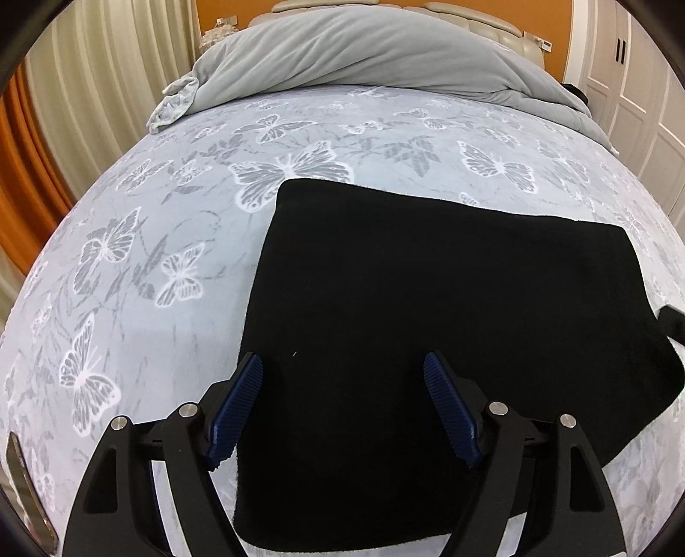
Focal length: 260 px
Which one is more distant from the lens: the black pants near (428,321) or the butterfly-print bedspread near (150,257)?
The butterfly-print bedspread, I'd say.

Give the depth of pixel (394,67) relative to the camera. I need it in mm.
512 mm, roughly.

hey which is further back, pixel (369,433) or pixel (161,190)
Pixel (161,190) is the farther one.

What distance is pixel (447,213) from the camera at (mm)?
189 mm or so.

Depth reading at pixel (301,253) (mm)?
It's roughly 171 mm from the lens.

